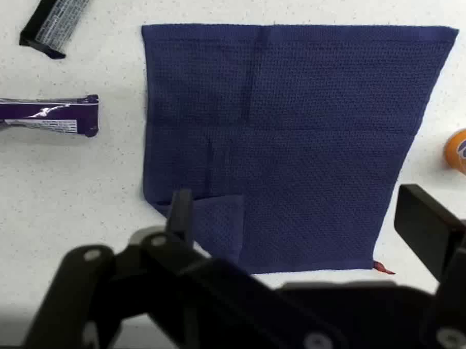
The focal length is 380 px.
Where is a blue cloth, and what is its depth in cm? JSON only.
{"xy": [293, 133], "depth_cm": 46.0}
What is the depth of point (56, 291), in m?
0.092
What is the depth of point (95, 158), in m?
0.453
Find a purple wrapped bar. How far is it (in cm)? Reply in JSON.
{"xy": [28, 117], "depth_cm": 39.8}
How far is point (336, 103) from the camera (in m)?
0.449
